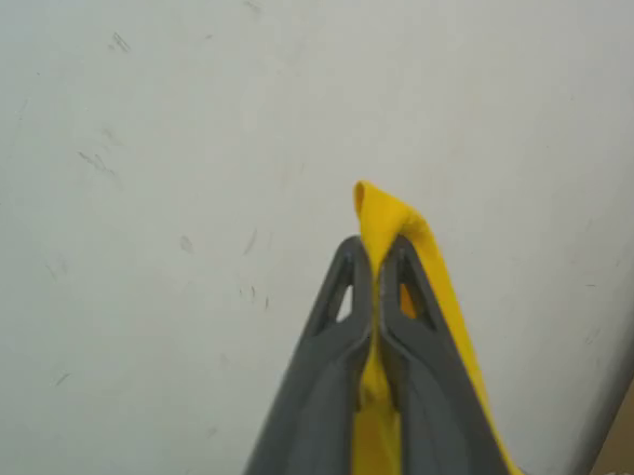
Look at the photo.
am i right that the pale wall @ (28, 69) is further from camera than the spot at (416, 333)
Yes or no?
yes
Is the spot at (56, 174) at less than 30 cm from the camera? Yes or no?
no
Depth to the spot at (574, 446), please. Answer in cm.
112
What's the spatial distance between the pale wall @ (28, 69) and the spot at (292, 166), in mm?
231
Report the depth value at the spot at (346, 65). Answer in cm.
51
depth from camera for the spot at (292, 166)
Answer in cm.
53
